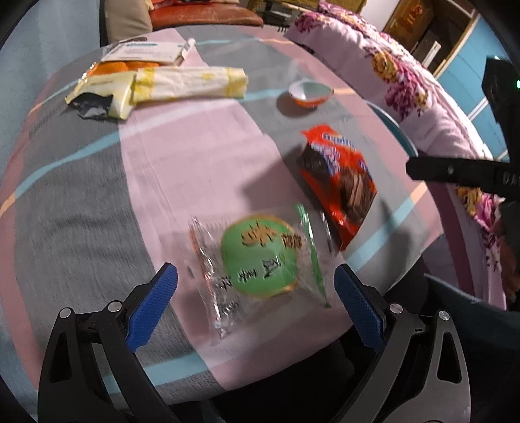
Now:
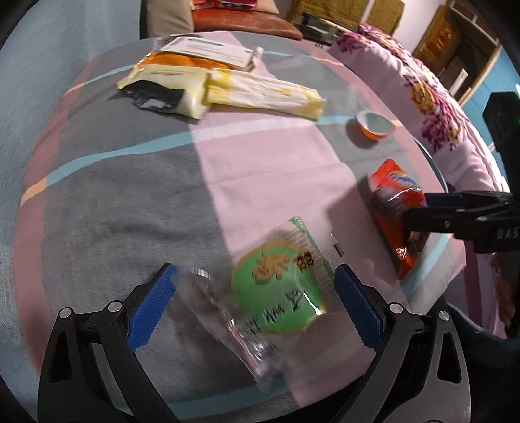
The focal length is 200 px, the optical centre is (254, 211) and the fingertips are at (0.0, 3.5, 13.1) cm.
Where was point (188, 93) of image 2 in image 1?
[116, 98]
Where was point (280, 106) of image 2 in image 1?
[200, 92]
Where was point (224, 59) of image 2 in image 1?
[155, 57]
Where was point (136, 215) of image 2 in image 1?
[74, 210]
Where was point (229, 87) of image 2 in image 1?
[152, 83]
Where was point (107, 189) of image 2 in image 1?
[56, 193]
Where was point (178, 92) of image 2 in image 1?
[109, 98]
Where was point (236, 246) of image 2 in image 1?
[145, 225]
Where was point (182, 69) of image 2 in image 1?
[115, 75]
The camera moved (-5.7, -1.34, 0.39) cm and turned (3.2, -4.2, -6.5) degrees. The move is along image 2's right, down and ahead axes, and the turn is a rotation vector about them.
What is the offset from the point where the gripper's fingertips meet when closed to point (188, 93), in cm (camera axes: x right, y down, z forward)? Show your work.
Same point in image 1: (116, 98)
Lens distortion: too large to triangulate
Depth ≈ 16.1 cm
Right of the camera ≈ -6.4 cm
Down from the camera ≈ -11.4 cm
From the fingertips = (right, down, depth) - fingertips = (-6.4, -11.4, 16.1) - (0.0, 3.5, 13.1) = (-6.4, -14.9, 3.0) cm
Is that point where the fingertips would close? no
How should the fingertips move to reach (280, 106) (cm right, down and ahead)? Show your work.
Same point in image 1: (200, 92)
Lens distortion: too large to triangulate
Depth ≈ 19.0 cm
Right of the camera ≈ 2.8 cm
Down from the camera ≈ -11.1 cm
From the fingertips = (right, down, depth) - fingertips = (2.8, -11.1, 19.0) - (0.0, 3.5, 13.1) = (2.8, -14.6, 5.9) cm
Is that point where the fingertips would close? no
